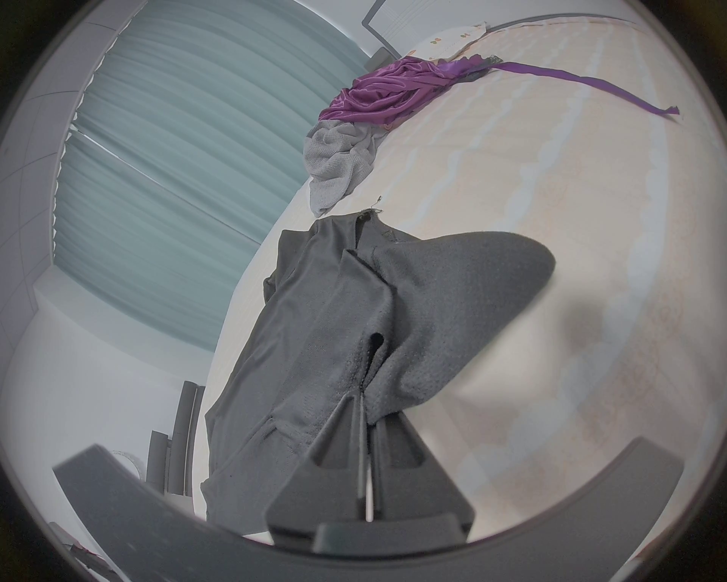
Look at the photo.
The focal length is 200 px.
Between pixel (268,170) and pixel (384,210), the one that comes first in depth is pixel (384,210).
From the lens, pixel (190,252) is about 1.32m away.
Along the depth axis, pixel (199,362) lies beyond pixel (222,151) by 0.80m.
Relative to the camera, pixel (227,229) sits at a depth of 1.34m.
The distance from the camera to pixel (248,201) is 1.28m.
